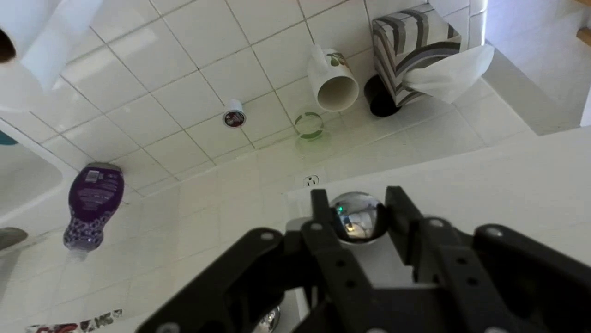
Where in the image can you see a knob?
[270,322]

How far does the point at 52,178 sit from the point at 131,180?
0.20 m

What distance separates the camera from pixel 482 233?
119 millimetres

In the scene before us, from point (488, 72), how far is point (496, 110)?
0.387 ft

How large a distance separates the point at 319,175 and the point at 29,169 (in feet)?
2.69

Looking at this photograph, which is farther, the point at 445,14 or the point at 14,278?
the point at 14,278

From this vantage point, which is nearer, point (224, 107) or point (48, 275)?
point (224, 107)

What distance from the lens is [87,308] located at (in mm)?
752

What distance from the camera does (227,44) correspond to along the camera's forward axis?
2.049 feet

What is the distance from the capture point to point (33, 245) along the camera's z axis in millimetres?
967

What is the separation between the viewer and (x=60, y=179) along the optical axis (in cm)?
83.6

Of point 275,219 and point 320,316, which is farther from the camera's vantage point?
point 275,219

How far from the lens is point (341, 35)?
2.126 feet

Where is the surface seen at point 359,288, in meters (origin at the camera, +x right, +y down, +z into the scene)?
(0.016, 0.031, 0.087)

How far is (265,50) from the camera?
644 mm

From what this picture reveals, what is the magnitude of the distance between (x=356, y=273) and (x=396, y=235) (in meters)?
0.07

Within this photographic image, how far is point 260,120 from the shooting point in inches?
30.26

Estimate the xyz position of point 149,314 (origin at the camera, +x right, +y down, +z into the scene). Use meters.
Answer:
(-0.297, 0.293, 0.680)
